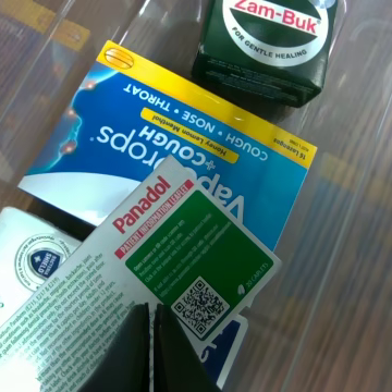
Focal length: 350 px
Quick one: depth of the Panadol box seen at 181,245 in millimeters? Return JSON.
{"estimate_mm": 112}

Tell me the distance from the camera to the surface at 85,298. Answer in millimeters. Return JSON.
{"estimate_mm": 104}

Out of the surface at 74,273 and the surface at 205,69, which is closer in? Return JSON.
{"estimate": "surface at 74,273"}

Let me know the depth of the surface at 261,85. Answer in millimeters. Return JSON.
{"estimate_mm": 182}

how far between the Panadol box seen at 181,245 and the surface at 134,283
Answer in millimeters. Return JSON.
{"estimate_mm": 19}

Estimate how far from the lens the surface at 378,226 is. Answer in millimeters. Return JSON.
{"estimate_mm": 207}

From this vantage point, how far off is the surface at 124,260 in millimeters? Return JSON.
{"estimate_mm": 108}

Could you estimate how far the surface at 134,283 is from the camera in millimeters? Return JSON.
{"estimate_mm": 108}

